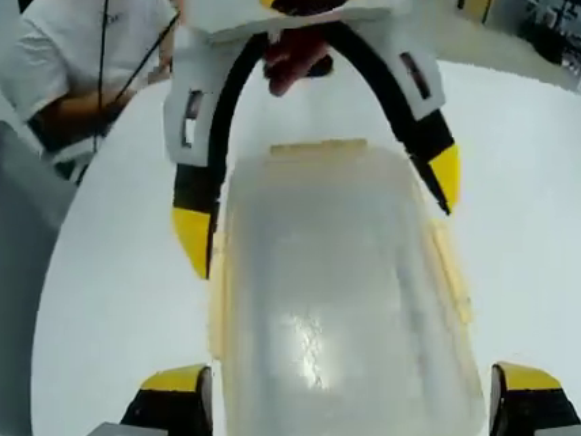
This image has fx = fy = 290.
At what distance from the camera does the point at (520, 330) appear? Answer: 15.2 cm
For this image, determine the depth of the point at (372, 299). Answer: 18.1 cm
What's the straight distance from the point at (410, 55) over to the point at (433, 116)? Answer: 3.3 cm
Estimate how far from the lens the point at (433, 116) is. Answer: 12.3 cm
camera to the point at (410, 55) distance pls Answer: 10.8 cm
